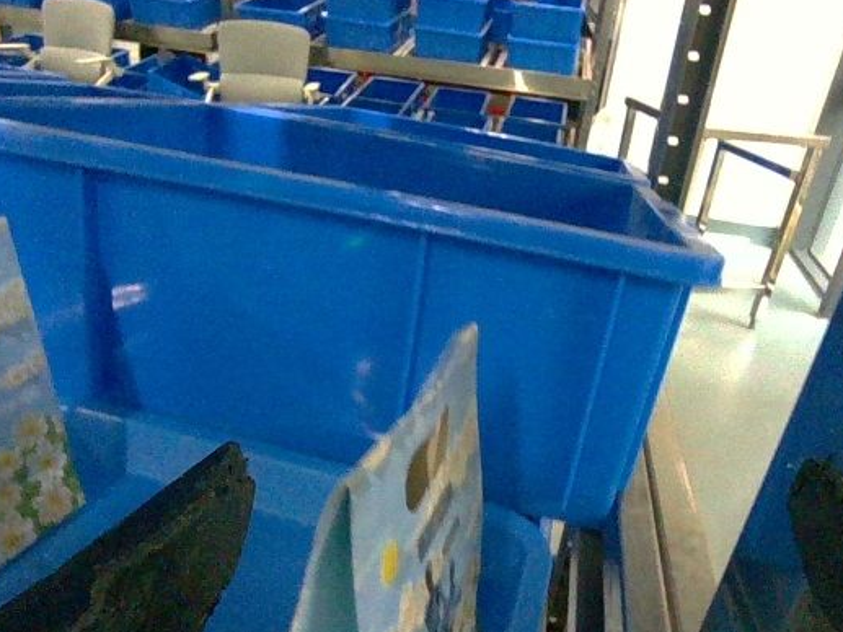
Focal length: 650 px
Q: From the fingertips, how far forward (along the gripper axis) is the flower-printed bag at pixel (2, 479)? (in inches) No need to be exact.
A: 6 in
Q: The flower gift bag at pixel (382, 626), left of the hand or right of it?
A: Left
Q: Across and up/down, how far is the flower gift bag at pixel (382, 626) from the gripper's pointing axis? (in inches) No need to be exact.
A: Left 1 in; down 3 in
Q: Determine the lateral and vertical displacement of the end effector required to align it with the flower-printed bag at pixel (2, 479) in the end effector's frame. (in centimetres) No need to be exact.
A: Left 23 cm; down 15 cm
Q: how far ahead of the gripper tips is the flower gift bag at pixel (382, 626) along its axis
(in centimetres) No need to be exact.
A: 3 cm
